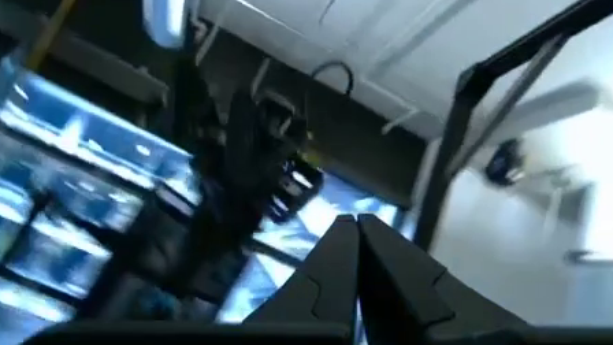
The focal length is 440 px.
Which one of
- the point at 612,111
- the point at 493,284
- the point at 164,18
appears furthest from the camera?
the point at 493,284

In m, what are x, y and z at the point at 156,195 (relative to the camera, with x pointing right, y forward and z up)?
(-0.324, 0.964, -0.048)

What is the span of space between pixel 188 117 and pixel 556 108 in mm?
3333

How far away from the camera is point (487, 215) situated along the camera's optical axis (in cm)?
371.5

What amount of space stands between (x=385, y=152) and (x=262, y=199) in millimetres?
3658

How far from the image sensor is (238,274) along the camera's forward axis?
137.7cm

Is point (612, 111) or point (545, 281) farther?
point (545, 281)

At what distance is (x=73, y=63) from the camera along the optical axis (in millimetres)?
3188

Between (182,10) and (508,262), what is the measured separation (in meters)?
3.145

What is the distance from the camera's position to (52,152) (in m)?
3.135

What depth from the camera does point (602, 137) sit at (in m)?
3.145

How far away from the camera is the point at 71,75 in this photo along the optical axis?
318.7 centimetres

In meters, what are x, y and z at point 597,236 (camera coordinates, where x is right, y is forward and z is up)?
(2.258, 3.404, -0.494)

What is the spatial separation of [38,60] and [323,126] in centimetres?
218.7

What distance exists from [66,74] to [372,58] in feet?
7.353

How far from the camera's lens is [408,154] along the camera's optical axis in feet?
13.143

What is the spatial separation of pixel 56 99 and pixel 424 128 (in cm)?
296.1

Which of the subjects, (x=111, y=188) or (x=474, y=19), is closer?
(x=474, y=19)

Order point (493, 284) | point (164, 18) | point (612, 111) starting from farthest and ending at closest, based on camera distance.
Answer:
1. point (493, 284)
2. point (612, 111)
3. point (164, 18)

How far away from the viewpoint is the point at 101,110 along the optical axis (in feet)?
10.623

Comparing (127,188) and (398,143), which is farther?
(398,143)

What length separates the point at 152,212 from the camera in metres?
0.971

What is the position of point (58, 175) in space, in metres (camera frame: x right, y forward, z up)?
(-1.757, 3.140, -0.023)
